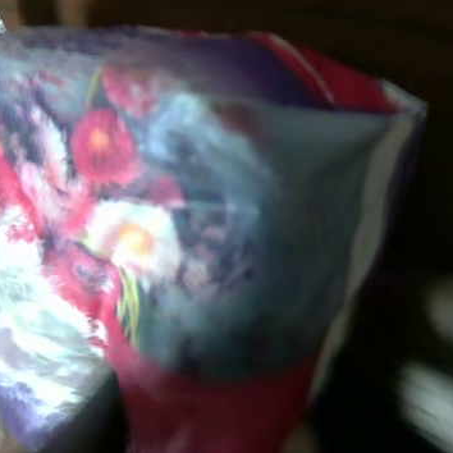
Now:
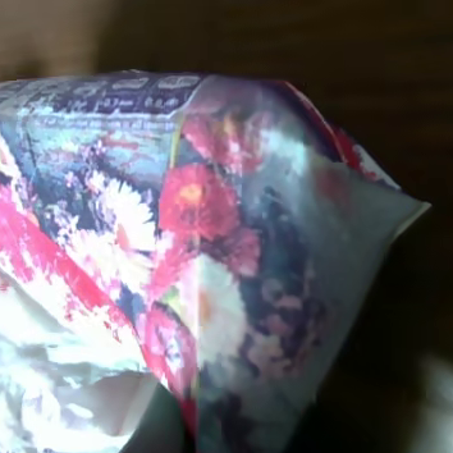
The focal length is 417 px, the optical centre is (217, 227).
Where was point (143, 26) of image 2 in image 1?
out of view
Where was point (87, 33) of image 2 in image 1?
out of view
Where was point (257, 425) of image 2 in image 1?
on the gripper
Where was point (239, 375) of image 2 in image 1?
moved
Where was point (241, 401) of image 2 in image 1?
on the gripper
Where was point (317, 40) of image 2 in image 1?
out of view
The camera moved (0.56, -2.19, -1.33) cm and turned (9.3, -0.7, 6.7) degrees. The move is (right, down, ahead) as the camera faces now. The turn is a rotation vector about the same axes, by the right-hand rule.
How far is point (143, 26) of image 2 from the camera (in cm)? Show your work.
Match in image 1: out of view, so can't triangulate
Depth by eye ≈ 12.7 cm
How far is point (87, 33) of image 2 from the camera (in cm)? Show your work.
Match in image 1: out of view, so can't triangulate
Depth by eye ≈ 14.5 cm
